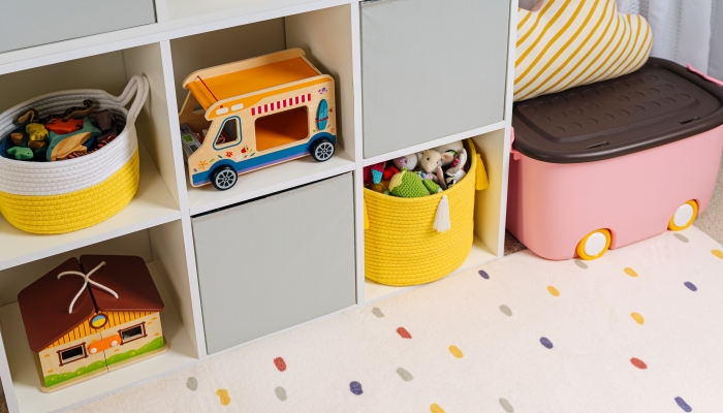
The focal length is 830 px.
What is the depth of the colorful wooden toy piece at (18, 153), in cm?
138.2
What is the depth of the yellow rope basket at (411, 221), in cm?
177.1
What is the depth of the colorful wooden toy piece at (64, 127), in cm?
146.1
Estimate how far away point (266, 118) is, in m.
1.528
